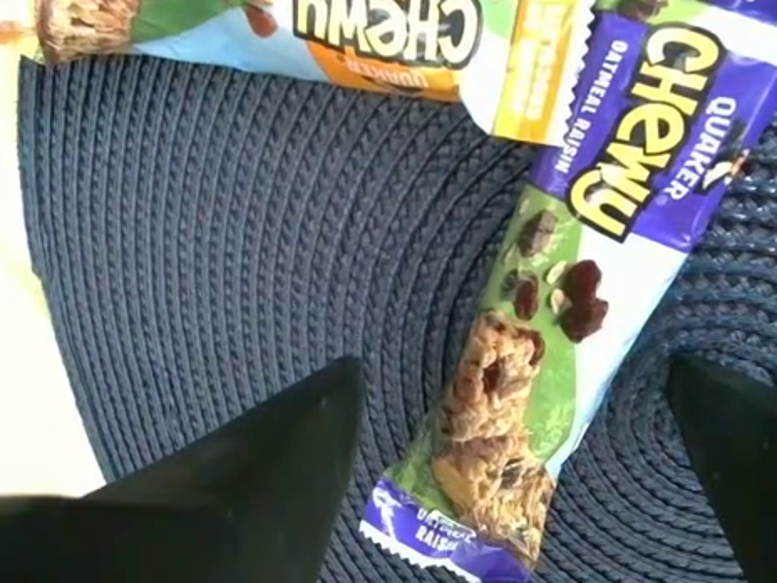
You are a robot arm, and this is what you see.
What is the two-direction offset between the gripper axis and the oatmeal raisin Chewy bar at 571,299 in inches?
right by 0.3 inches, up by 0.8 inches

